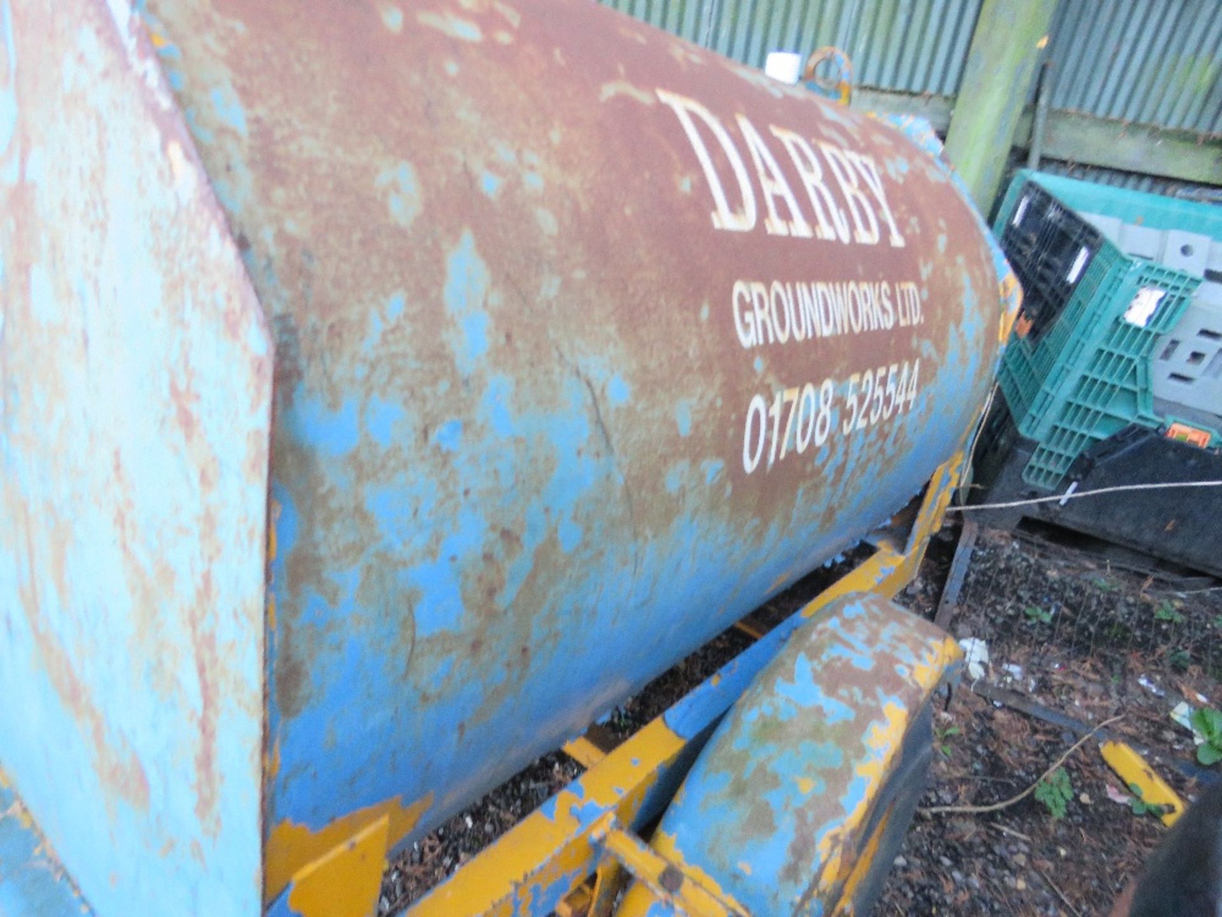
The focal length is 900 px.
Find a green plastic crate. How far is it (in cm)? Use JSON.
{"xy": [1091, 324], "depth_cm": 211.4}
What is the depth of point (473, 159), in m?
0.713
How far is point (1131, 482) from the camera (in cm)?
220.6
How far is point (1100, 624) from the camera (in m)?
2.174
